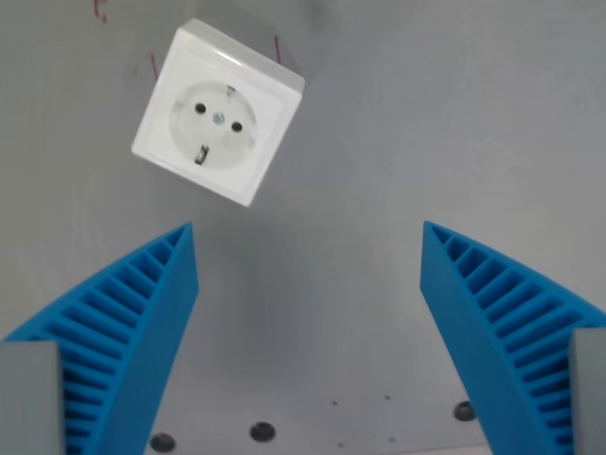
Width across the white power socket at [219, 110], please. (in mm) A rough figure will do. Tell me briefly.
Close to 59 millimeters.

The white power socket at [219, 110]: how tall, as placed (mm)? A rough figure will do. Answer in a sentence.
It's 51 millimeters tall.

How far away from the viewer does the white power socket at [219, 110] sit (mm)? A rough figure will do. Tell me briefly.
Estimated at 272 millimeters.

